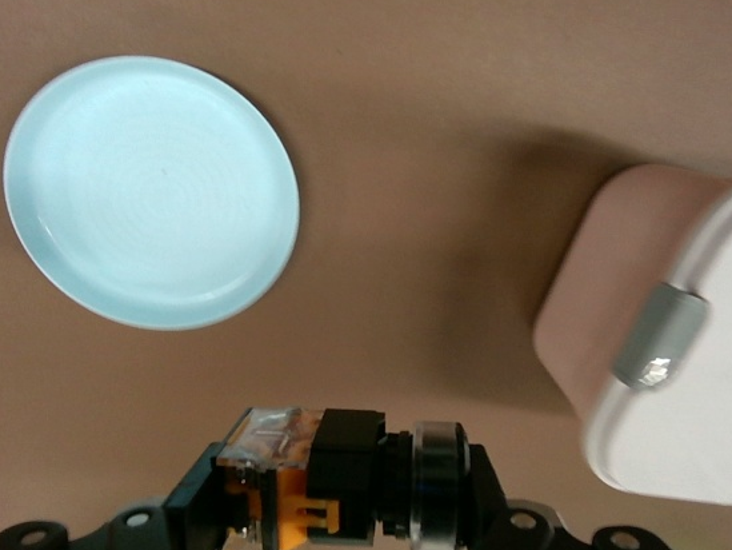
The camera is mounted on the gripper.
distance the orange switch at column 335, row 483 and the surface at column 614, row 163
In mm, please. It comes to 387 mm.
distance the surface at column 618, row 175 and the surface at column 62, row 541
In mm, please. It comes to 436 mm.
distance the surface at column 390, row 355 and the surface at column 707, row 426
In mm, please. It comes to 241 mm.
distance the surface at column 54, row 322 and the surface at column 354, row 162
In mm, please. It comes to 255 mm.
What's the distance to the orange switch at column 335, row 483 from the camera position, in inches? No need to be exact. It's roughly 5 in from the lens.
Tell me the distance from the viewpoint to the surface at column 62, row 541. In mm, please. Roughly 104 mm.
